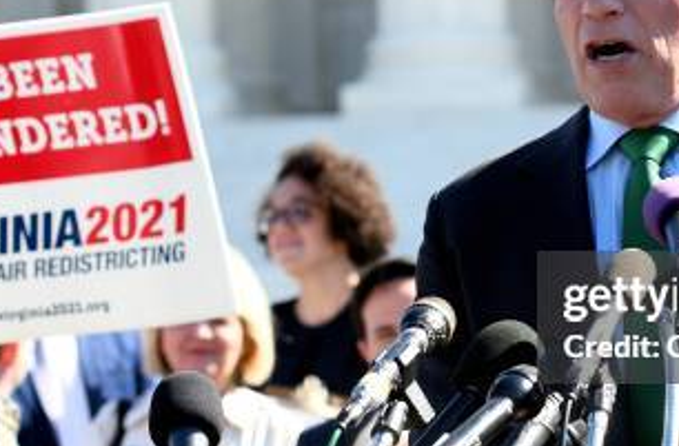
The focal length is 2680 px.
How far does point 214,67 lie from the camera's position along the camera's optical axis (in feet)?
116

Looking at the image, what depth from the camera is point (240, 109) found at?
36122 millimetres

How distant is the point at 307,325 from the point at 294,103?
27.9 meters

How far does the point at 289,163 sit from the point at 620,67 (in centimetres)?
688

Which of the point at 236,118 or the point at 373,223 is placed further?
the point at 236,118

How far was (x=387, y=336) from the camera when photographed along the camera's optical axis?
10565mm

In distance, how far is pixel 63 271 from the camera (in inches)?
347

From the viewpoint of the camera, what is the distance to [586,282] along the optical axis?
213 inches

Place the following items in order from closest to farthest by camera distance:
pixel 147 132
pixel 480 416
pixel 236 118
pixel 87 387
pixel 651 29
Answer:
pixel 480 416, pixel 651 29, pixel 147 132, pixel 87 387, pixel 236 118

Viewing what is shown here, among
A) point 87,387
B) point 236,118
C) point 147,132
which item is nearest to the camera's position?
point 147,132

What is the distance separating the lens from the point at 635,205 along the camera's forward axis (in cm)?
563

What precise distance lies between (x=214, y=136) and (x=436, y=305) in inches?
1105

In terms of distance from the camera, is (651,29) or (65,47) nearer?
(651,29)

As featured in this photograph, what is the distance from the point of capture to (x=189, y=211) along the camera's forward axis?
8.74m

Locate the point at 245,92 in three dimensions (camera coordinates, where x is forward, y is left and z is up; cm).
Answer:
(3708, 131, 181)

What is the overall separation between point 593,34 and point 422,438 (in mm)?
1039

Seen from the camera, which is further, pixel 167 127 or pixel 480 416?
pixel 167 127

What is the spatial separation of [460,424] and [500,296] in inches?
35.2

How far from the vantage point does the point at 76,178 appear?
8.96m

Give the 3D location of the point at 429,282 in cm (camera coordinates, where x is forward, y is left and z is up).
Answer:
(584, -20, -13)

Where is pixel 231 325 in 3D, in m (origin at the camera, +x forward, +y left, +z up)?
(10.45, 0.42, -0.40)

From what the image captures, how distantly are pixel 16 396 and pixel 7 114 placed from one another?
2.07 metres

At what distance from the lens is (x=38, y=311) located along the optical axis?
878cm
